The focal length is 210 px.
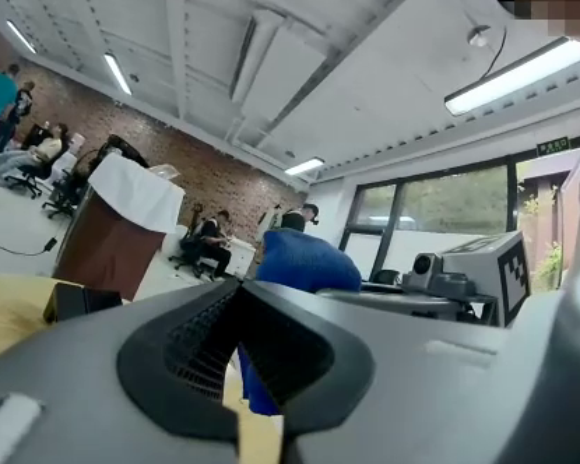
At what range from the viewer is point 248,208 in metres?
4.479

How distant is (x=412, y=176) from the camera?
9.885 feet

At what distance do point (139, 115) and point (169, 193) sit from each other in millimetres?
4140

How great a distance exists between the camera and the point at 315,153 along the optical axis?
389.3 centimetres

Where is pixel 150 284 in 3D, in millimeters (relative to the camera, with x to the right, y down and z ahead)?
(-1715, 754, 2338)

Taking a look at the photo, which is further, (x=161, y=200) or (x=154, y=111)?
(x=154, y=111)

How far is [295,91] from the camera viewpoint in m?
1.997

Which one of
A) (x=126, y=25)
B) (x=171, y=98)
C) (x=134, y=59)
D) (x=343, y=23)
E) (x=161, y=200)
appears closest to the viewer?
(x=161, y=200)

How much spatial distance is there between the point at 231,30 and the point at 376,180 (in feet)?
10.333

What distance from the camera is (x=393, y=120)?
2.384m

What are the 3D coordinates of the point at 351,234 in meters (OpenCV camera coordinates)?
(1.091, 0.054, 3.868)

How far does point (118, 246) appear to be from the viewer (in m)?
0.757

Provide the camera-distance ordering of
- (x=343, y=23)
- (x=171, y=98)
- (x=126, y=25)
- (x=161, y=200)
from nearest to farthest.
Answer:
(x=161, y=200)
(x=343, y=23)
(x=126, y=25)
(x=171, y=98)

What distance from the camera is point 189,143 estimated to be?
12.412ft

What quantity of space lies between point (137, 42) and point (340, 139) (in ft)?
11.868

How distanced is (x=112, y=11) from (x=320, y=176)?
15.926ft

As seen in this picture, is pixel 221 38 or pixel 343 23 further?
pixel 221 38

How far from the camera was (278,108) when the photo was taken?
237.3 centimetres

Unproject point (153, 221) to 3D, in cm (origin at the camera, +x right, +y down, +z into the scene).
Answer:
(-60.4, -2.4, 81.8)

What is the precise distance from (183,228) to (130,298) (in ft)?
8.926

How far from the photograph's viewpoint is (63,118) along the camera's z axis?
233.4 centimetres

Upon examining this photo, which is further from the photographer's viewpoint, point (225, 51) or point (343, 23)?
point (225, 51)

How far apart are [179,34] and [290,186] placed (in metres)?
3.833
